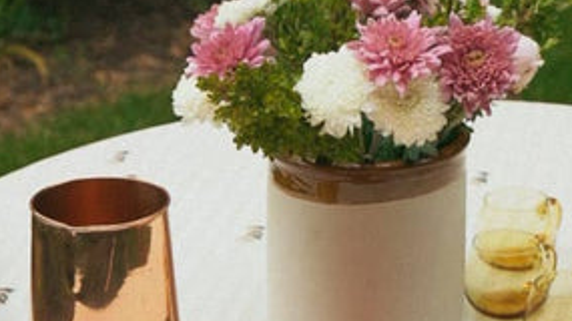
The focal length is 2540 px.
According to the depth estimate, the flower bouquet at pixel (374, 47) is 6.4 feet from the camera.
